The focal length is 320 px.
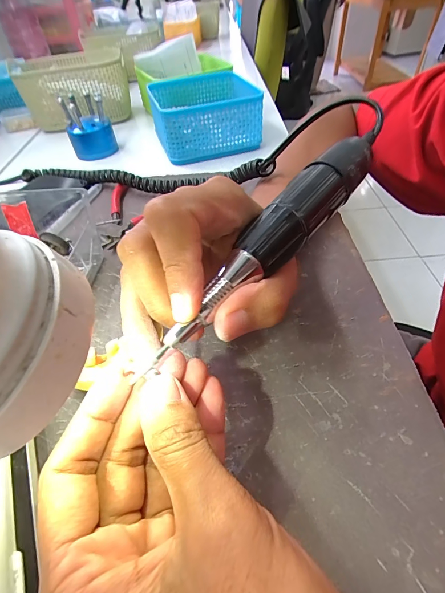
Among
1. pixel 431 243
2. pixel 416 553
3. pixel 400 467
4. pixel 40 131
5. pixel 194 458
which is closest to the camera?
pixel 194 458

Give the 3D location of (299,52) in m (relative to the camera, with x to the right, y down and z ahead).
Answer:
(0.302, -0.957, 1.245)

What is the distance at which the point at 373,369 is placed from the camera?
0.635ft

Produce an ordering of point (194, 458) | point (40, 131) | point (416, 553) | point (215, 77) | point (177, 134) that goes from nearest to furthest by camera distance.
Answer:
point (194, 458) < point (416, 553) < point (177, 134) < point (215, 77) < point (40, 131)

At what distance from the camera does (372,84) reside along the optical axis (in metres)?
2.266

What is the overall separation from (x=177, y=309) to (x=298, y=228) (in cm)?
7.1

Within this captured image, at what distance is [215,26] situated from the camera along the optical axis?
3.209 feet

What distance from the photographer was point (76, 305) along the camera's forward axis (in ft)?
0.278

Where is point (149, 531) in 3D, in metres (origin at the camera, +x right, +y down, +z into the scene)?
(-0.027, 0.086, 0.117)

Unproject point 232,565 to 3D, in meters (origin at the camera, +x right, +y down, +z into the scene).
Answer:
(0.002, 0.067, 0.079)

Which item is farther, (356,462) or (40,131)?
(40,131)

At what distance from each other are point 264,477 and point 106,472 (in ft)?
0.257

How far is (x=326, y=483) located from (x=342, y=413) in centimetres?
3.8

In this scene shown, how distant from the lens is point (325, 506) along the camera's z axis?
0.487 feet

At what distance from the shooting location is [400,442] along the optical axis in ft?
0.540

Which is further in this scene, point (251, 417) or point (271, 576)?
point (251, 417)

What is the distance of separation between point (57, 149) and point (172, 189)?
1.015 ft

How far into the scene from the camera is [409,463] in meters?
0.158

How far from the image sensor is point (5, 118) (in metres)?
0.525

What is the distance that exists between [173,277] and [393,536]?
0.147m

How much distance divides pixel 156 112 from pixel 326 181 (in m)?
0.311

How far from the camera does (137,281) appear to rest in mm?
139

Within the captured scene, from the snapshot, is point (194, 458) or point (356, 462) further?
point (356, 462)
